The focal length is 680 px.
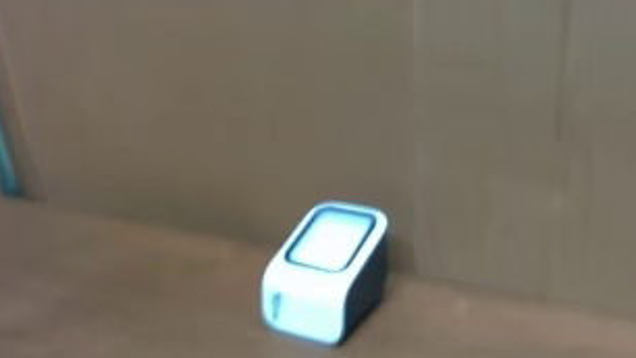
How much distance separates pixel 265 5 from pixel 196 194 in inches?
10.93

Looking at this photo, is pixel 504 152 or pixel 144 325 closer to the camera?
pixel 504 152

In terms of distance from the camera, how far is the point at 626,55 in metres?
0.542

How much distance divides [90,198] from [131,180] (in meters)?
0.108

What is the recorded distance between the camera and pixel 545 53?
578mm

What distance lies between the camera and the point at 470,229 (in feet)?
2.213

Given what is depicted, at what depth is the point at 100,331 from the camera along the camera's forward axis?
2.239ft

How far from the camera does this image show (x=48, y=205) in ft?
3.375

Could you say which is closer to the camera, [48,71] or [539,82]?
[539,82]

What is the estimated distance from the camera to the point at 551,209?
61.9 cm

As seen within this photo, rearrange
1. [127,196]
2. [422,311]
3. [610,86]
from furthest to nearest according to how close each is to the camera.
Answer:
[127,196], [422,311], [610,86]

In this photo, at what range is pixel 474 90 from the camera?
62.6 centimetres

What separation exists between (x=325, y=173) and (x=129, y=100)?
30.3 cm

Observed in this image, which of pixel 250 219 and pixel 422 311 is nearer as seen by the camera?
pixel 422 311

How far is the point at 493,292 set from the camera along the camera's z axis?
26.80 inches

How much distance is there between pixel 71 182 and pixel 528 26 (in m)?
0.725

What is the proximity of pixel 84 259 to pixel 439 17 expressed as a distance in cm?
50.8

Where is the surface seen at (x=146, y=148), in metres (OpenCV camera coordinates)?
(-0.219, -0.037, 0.924)

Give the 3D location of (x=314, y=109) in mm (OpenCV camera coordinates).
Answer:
(-1, -73, 738)

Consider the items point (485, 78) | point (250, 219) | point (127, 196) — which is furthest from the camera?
point (127, 196)

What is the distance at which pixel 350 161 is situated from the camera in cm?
73.1

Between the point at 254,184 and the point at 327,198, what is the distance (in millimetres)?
105

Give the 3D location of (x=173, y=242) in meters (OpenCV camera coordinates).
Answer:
(-0.176, 0.081, 0.865)
